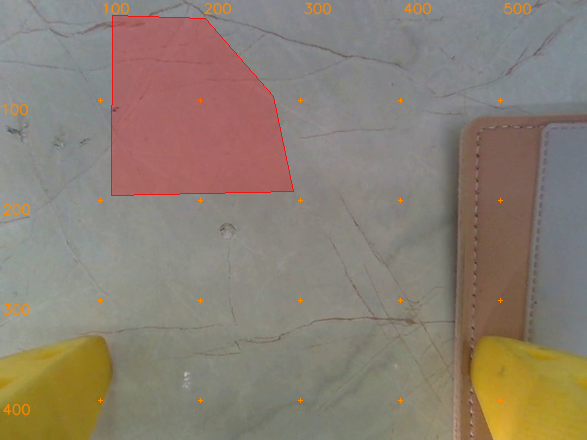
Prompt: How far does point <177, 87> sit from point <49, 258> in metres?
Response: 0.058 metres.

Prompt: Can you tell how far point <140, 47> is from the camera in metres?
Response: 0.094 metres.

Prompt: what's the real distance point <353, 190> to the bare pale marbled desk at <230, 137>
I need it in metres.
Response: 0.035 metres.

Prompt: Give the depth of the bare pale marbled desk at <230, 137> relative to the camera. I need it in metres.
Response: 0.095 metres.

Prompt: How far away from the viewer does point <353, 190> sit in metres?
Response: 0.095 metres.

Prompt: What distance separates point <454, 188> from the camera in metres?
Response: 0.095 metres.

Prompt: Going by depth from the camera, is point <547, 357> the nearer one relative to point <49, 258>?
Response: Yes.

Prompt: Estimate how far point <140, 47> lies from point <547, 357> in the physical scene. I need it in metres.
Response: 0.122 metres.

